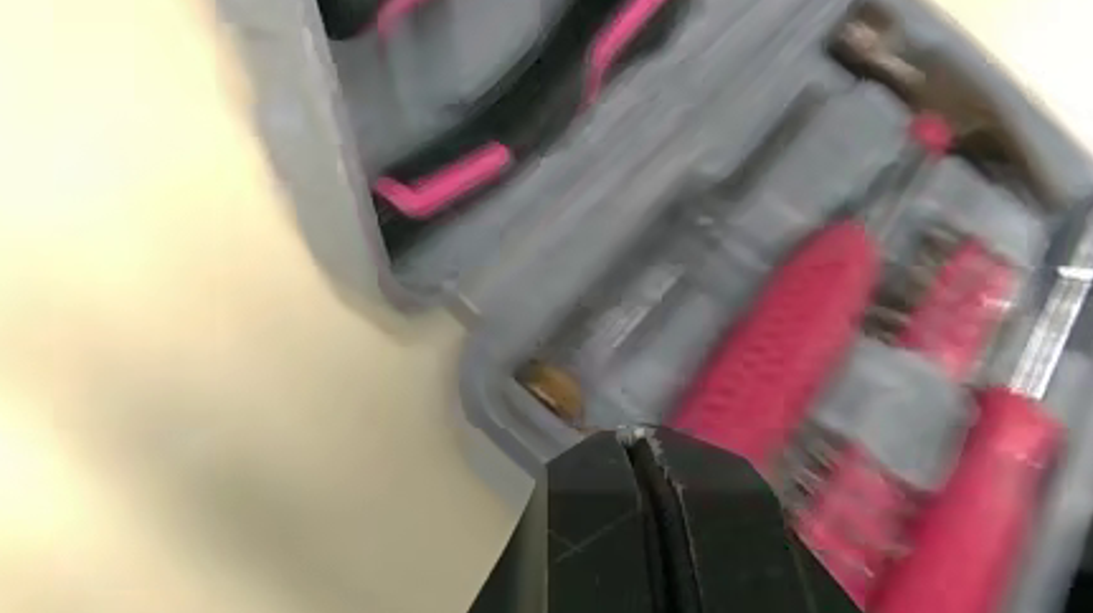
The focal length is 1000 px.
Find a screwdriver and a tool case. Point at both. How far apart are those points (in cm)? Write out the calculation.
Screwdriver: at (779, 355), depth ≈ 20.7 cm
Tool case: at (341, 107), depth ≈ 14.6 cm
Offset in the image plane ≈ 8.6 cm
Depth offset = 20.7 - 14.6 = 6.1 cm
Total distance = √(offset in the image plane² + depth offset²) = √(8.6² + 6.1²) = 10.5 cm
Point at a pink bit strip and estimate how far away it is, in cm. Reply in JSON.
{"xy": [419, 198], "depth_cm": 16.9}
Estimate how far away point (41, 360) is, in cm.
16.4
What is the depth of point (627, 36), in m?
0.199
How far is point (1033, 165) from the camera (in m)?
0.276
